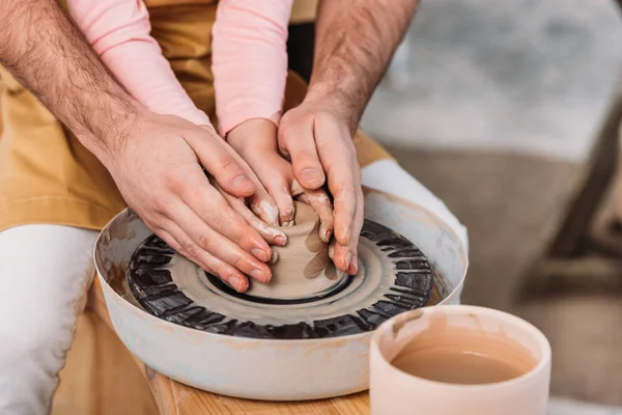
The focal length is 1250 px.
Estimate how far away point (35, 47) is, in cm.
123.6
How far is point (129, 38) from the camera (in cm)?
127.0
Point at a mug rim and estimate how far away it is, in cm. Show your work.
Position in the image: (464, 310)
Edges: (371, 343), (549, 352)
Apparent size = sqrt((549 - 371)**2 + (352 - 343)**2) = 178 px
Actual size ~ 12.4 cm
Depth = focal length * actual size / apparent size = 1250 * 12.4 / 178 = 87.1 cm
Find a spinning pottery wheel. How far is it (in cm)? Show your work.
Position in the image: (270, 325)
Edges: (114, 325), (459, 287)
Apparent size = sqrt((459 - 114)**2 + (325 - 287)**2) = 347 px
Actual size ~ 29.0 cm
Depth = focal length * actual size / apparent size = 1250 * 29.0 / 347 = 104.5 cm
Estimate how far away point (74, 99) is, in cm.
121.4
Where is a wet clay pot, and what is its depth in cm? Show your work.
Position in the image: (300, 263)
Edges: (285, 299), (317, 216)
Apparent size = sqrt((317 - 285)**2 + (299 - 216)**2) = 89 px
Actual size ~ 7.7 cm
Depth = focal length * actual size / apparent size = 1250 * 7.7 / 89 = 108.1 cm
